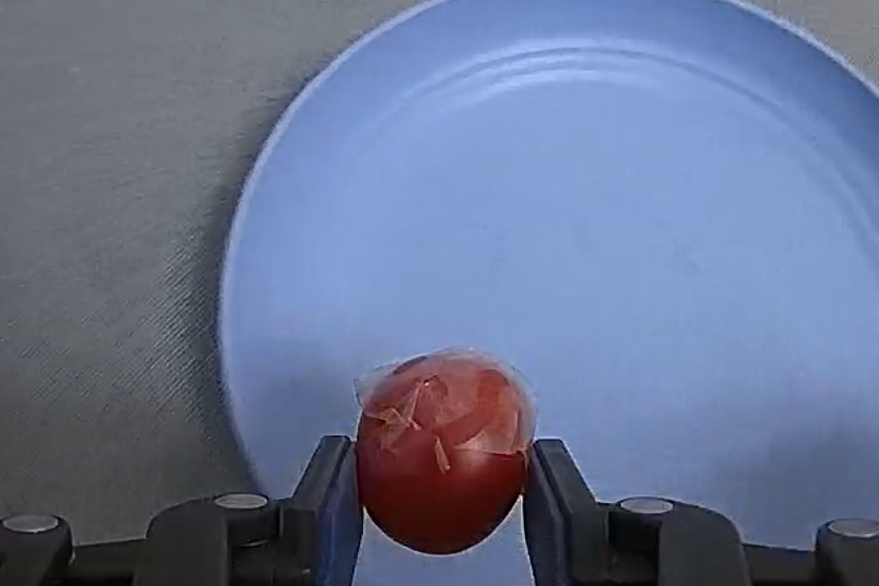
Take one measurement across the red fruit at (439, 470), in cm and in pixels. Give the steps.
Real size ≈ 3.1 cm
Opposite edges: (428, 552), (455, 352)
Size in the image = √((455 - 428)² + (552 - 352)²) = 202 px
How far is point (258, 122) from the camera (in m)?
0.265
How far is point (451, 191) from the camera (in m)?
0.250
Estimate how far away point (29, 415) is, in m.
0.224
